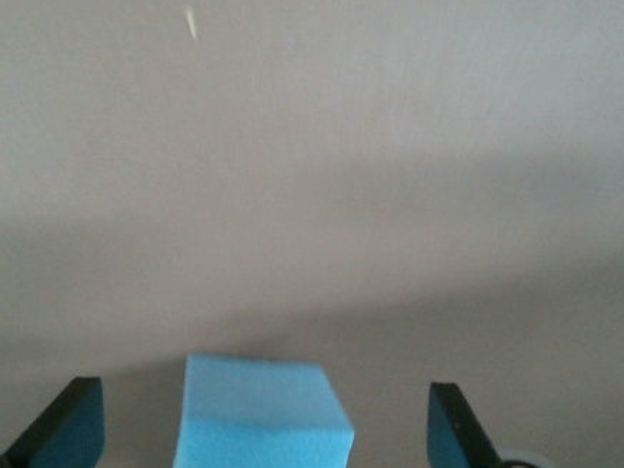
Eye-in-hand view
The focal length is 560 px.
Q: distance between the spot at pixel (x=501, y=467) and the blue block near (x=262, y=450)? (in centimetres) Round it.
9 centimetres
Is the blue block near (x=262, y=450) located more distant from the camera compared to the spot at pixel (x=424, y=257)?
No
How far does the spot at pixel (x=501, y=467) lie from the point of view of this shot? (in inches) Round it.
4 inches
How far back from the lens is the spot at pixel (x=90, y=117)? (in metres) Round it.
0.21 metres
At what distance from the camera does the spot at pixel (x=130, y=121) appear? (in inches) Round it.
9 inches
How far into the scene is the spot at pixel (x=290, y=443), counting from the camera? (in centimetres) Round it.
18 centimetres
